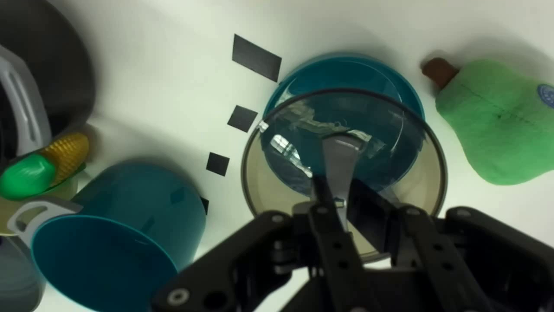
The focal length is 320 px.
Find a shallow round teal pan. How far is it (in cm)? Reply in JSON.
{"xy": [356, 74], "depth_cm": 21.2}
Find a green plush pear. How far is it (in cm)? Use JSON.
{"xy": [497, 125], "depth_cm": 18.7}
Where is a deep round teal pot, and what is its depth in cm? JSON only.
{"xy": [162, 199], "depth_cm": 25.4}
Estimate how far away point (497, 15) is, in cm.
19.9
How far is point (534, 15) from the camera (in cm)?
19.7
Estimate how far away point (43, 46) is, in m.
0.196
